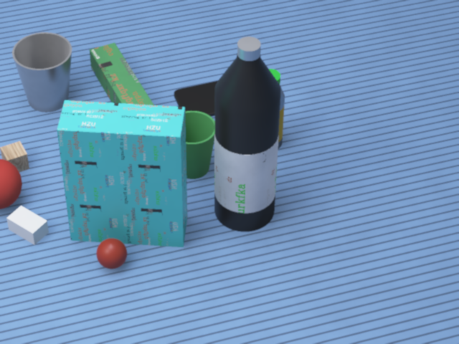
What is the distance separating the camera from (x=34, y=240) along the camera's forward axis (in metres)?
1.69

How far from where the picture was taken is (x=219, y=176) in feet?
5.46

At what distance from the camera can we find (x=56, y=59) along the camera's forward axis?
1.90m

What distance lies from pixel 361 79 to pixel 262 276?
1.493 feet

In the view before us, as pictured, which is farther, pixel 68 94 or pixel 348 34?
pixel 348 34

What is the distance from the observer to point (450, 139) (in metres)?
1.86

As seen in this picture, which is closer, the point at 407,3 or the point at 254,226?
the point at 254,226

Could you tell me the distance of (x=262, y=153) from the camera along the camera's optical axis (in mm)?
1611

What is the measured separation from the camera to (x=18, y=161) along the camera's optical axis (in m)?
1.78

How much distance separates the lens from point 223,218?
5.623 feet

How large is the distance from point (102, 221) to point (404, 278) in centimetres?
42.7

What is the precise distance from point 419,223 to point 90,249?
0.48m

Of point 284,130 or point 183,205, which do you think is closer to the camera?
point 183,205

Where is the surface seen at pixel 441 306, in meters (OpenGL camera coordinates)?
(0.289, -0.183, -1.624)

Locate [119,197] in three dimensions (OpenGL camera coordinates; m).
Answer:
(-0.150, -0.035, -1.629)

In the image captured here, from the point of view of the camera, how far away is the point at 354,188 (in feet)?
5.84

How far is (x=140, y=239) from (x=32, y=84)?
33.0cm
